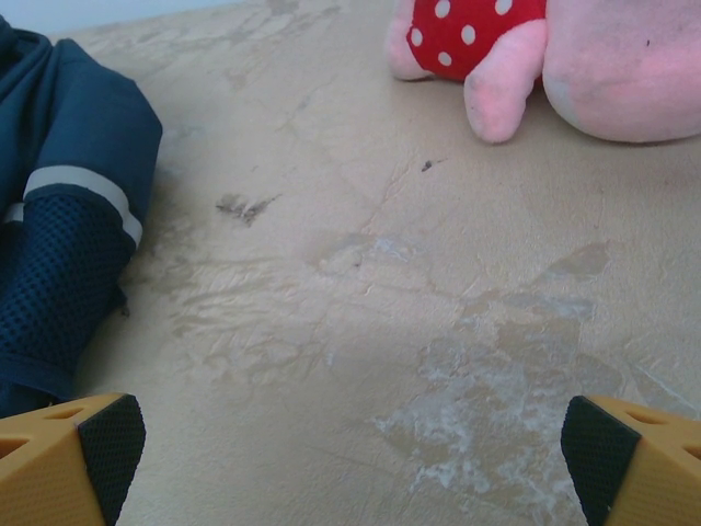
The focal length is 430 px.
Let me know the depth of the red dotted dress at (464, 35). Answer: 217 mm
Tell me the distance from the camera to pixel (266, 359). Answer: 171 mm
Does the camera see pixel (459, 287) from a shorter distance than pixel (668, 479)? Answer: no
Can you tell how far pixel (518, 437) is from the camera? Answer: 138 mm
i need the depth for pixel (260, 266) Answer: 201 mm
